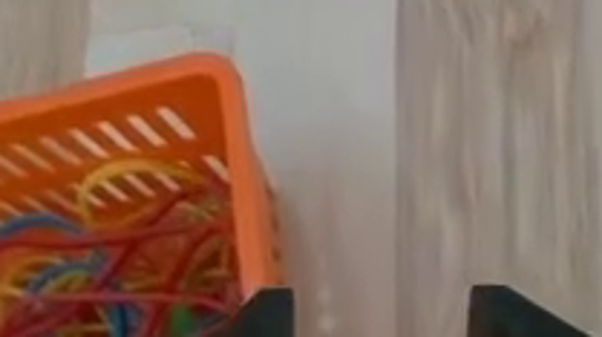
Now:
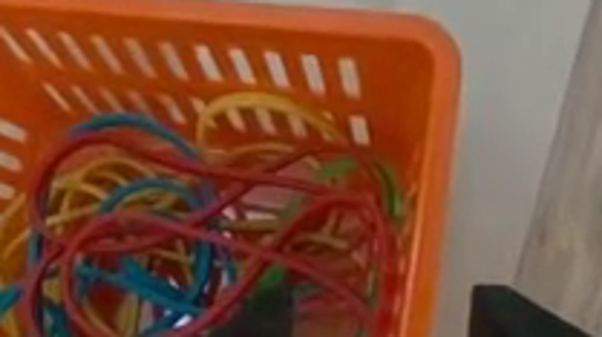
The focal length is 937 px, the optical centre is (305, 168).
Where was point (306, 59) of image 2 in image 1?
[132, 118]
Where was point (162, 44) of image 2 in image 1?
[14, 145]
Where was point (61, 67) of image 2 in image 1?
out of view
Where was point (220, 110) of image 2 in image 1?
[94, 187]
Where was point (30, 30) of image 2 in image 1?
out of view
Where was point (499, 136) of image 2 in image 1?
[351, 136]
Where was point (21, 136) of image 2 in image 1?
out of view
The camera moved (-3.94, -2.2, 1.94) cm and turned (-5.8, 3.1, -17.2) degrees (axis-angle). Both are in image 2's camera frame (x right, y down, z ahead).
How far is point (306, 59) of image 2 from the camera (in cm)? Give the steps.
In image 1: (132, 118)
Lens distortion: small
Without the rotation = (132, 118) rotated by (5.8, -3.1, 17.2) degrees = (115, -36)
Disparity in x = 115 - 306 = -191 px
Pixels from centre = 115 - 305 = -190 px
Depth = (focal length × move right - pixels from centre × move ahead) / disparity = (937 × (-3.94) - (-190) × 1.94) / (-191) = (-3691.78 - (-368.6)) / (-191) = -3323.18 / (-191) = 17.4 cm
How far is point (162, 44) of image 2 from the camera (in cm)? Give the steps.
In image 1: (14, 145)
Lens distortion: small
Without the rotation = (14, 145) rotated by (5.8, -3.1, 17.2) degrees = (-11, -46)
Disparity in x = -11 - 162 = -173 px
Pixels from centre = -11 - 305 = -316 px
Depth = (focal length × move right - pixels from centre × move ahead) / disparity = (937 × (-3.94) - (-316) × 1.94) / (-173) = (-3691.78 - (-613.04)) / (-173) = -3078.74 / (-173) = 17.8 cm
